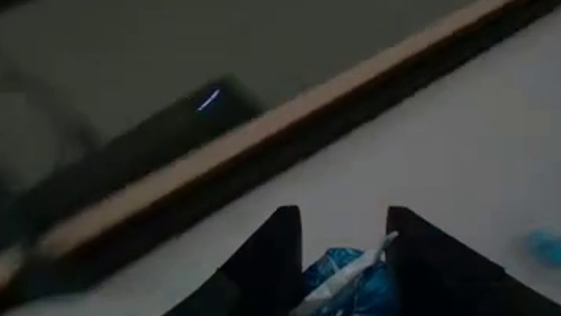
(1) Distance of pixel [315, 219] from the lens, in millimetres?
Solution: I'd estimate 325mm.
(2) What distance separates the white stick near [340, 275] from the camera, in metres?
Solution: Depth: 0.088m.
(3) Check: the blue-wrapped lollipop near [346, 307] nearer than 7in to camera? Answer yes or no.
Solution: Yes
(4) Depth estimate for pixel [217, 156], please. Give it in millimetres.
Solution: Roughly 320mm.
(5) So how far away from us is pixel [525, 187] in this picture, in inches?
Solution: That's 13.8in.
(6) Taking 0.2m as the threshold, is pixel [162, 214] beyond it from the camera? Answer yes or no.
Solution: Yes
